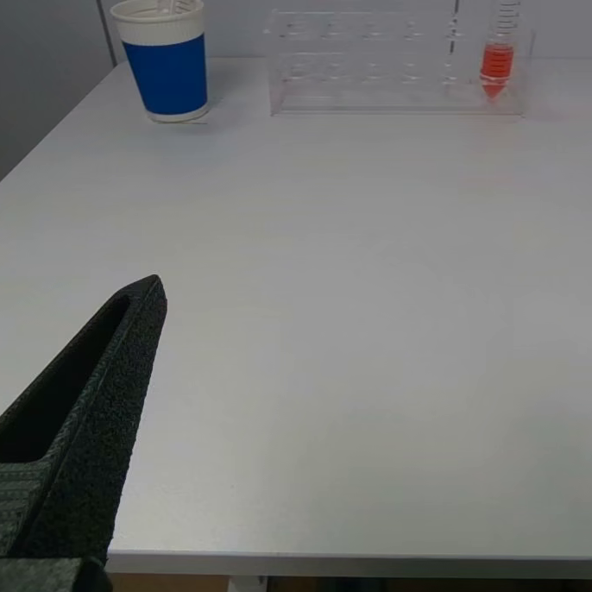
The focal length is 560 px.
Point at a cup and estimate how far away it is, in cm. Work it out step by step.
Pixel: (168, 60)
Edge pixels: (128, 62), (206, 58)
Apparent span = sqrt((206 - 128)^2 + (62 - 58)^2) = 78 px
Real span ≈ 6.6 cm
Depth = focal length * real span / apparent span = 560 * 6.6 / 78 = 47.4 cm
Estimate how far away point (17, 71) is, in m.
0.715
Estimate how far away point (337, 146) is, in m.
0.473
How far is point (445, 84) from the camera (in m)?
0.522
